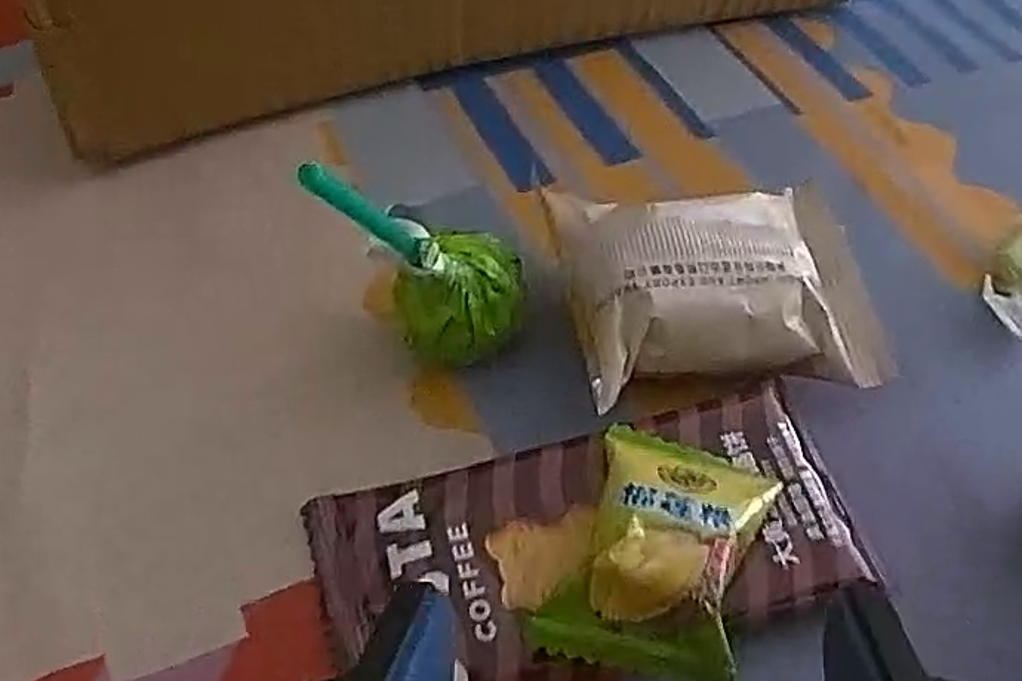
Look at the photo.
- How wide is the green candy located at [464, 304] from the gripper's point of view (inches)?
- 1.0 in
